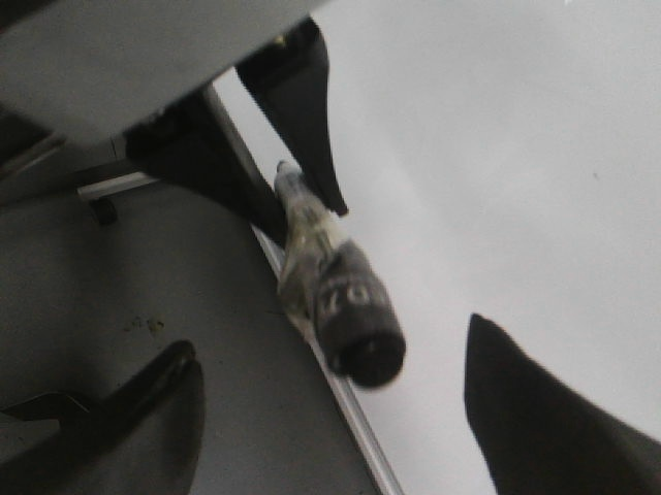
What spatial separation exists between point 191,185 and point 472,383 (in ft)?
0.331

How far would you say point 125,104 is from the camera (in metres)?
0.074

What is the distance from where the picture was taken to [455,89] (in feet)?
1.148

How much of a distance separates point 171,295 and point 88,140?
110.8cm

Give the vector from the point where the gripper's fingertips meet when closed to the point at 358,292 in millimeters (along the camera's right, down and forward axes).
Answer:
(5, -18, 6)

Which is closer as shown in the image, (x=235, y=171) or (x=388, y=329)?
(x=388, y=329)

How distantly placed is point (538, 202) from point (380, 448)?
22.1 centimetres

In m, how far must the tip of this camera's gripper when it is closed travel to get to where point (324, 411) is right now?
1.015

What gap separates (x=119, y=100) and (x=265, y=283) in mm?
1128

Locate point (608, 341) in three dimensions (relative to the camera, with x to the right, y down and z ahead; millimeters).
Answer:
(159, 60, 290)

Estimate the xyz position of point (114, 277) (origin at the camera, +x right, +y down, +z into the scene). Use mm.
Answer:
(-469, 93, 1125)

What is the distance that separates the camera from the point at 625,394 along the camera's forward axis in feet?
0.936

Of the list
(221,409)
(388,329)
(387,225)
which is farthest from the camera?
(221,409)

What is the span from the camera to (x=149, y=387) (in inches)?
3.53

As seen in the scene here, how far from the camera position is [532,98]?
0.317m

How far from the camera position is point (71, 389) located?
0.991 m

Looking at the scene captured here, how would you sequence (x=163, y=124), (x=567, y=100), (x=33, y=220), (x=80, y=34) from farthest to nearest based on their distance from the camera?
1. (x=33, y=220)
2. (x=567, y=100)
3. (x=163, y=124)
4. (x=80, y=34)

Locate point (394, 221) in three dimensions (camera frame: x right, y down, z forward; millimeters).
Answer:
(51, -11, 385)

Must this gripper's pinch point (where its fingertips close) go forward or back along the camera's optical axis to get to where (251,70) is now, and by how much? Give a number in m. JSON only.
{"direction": "forward", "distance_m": 0.024}

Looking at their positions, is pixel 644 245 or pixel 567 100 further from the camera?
pixel 567 100

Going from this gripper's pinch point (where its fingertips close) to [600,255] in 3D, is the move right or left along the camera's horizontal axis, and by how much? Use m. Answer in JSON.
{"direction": "right", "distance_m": 0.153}

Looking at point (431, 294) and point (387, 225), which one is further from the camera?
point (387, 225)

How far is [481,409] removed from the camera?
106 mm

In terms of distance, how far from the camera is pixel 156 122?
0.466 ft

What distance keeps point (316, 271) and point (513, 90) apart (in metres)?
0.242

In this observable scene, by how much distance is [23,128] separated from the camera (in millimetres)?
153
